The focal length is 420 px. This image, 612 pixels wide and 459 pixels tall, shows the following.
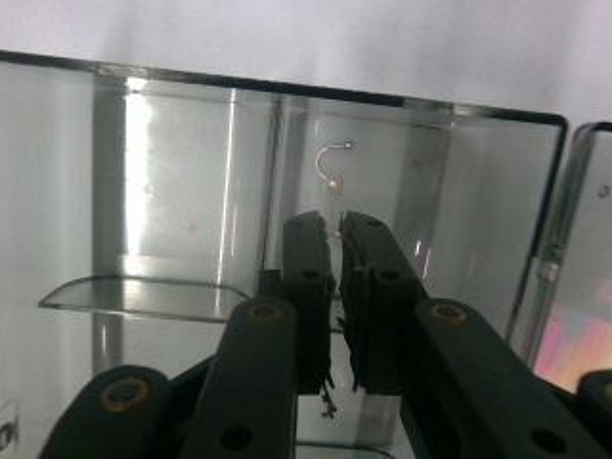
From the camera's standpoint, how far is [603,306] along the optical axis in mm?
149

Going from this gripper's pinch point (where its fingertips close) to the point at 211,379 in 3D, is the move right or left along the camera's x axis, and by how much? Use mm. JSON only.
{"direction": "left", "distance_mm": 17}

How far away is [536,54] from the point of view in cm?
12.7

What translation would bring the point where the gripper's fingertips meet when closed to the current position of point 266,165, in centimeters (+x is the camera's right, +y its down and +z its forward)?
(-1.7, -2.6, 1.6)

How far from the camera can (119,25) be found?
11.7cm

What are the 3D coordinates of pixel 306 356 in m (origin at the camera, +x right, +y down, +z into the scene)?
(0.000, 0.023, 0.076)

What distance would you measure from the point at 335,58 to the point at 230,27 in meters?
0.032

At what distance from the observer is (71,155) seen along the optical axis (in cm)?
12.4

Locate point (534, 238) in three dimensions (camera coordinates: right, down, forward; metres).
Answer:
(0.050, 0.002, 0.092)

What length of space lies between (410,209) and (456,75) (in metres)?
0.043

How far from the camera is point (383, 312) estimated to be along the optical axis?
0.076 metres

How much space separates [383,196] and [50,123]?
104mm

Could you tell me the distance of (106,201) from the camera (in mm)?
128

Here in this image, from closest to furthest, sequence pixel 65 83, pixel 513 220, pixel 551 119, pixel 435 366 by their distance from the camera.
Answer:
pixel 435 366 < pixel 551 119 < pixel 65 83 < pixel 513 220

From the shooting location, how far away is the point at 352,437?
15.3cm

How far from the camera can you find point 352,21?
121 mm

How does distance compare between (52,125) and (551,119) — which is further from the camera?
(52,125)

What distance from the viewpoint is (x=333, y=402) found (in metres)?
0.149

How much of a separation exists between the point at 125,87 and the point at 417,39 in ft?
0.286

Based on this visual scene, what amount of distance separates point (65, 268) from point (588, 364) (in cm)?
18.5

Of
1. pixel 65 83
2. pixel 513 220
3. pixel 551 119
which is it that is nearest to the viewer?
pixel 551 119

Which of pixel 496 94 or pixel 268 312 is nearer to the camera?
pixel 268 312

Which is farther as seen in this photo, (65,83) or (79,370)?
(79,370)

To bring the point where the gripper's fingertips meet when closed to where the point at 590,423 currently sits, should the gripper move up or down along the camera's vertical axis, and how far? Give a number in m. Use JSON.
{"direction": "down", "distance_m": 0.019}

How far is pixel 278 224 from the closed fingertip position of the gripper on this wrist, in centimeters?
2.6

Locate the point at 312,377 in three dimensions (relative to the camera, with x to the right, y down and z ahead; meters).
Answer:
(0.001, 0.027, 0.077)

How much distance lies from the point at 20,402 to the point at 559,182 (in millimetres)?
142
